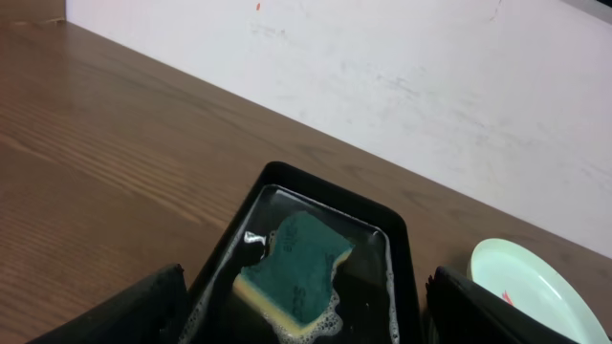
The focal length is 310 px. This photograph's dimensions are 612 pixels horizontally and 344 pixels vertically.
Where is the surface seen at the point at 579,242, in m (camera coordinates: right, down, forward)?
(0.575, 0.147, 0.649)

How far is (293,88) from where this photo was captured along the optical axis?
569 mm

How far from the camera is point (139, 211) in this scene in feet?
0.973

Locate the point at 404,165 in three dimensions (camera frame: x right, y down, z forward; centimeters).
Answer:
(19.3, -1.4, 61.7)

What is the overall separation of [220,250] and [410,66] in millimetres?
432

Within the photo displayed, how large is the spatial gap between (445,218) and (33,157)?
0.548 m

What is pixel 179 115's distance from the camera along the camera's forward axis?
463mm

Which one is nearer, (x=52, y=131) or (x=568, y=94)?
(x=52, y=131)

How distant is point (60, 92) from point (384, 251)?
0.460 meters

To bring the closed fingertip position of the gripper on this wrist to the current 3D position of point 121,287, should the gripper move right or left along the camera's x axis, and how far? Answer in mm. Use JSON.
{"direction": "left", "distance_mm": 141}

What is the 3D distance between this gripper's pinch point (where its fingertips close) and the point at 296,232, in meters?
0.212

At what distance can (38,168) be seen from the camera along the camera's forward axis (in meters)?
0.292

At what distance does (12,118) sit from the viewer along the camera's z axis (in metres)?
0.332

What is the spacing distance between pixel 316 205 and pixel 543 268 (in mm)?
317

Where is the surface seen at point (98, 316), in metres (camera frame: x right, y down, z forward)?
(-0.042, 0.029, 0.061)

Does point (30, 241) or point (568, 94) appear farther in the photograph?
point (568, 94)

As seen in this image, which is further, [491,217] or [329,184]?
[491,217]

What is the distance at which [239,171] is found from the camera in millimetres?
409

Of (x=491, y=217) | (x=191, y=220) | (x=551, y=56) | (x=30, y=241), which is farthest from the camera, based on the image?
(x=491, y=217)

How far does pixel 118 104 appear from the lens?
42.7 centimetres

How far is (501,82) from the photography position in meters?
0.516

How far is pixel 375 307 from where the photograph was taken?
30.0 cm

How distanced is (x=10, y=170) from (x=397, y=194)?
0.485m

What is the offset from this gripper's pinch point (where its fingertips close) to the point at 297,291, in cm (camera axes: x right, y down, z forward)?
(-0.7, 6.3, 15.6)

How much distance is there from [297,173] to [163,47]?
38.8cm

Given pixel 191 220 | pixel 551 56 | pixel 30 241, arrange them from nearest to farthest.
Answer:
pixel 30 241, pixel 191 220, pixel 551 56

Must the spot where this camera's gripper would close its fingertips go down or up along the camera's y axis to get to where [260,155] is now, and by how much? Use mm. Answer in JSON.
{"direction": "up", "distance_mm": 59}
